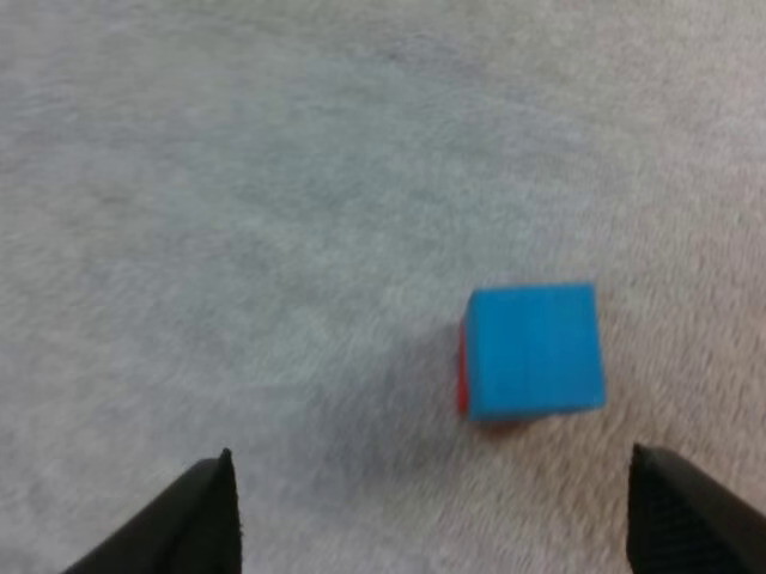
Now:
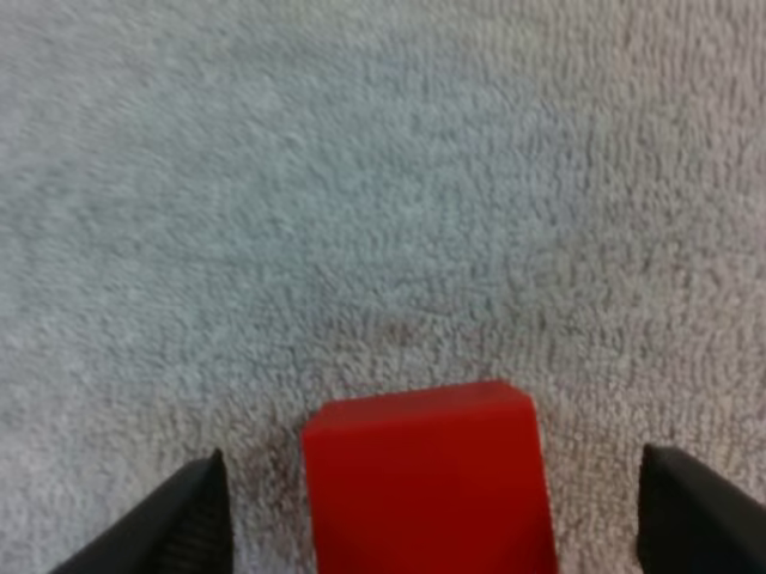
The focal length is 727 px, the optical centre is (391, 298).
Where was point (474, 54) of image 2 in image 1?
[564, 171]
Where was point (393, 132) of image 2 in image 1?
[518, 199]
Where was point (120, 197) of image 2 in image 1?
[381, 205]
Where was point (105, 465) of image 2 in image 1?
[349, 328]
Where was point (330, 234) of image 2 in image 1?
[479, 241]
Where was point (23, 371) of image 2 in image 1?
[319, 276]
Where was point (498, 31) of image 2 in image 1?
[578, 163]
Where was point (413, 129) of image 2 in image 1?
[528, 200]
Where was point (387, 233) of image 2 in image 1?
[507, 245]
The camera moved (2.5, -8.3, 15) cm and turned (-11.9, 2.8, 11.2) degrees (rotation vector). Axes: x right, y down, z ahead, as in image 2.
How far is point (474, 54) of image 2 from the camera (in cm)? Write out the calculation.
In image 1: (564, 171)
Lens distortion: small
With the camera's turn undone = (564, 171) rotated by (11.9, -2.8, -11.2) degrees = (492, -20)
Shift in y = -20 - 54 = -74 px
Pixels from centre = -20 - 298 = -318 px
Depth = (focal length · move down - pixels from centre · move ahead) / shift = (727 · (-8.3) - (-318) · 15) / (-74) = (-6034.1 - (-4770)) / (-74) = -1264.1 / (-74) = 17.1 cm
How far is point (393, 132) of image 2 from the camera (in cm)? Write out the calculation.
In image 1: (518, 199)
Lens distortion: small
With the camera's turn undone = (518, 199) rotated by (11.9, -2.8, -11.2) degrees = (450, 20)
Shift in y = 20 - 132 = -112 px
Pixels from centre = 20 - 298 = -278 px
Depth = (focal length · move down - pixels from centre · move ahead) / shift = (727 · (-8.3) - (-278) · 15) / (-112) = (-6034.1 - (-4170)) / (-112) = -1864.1 / (-112) = 16.6 cm
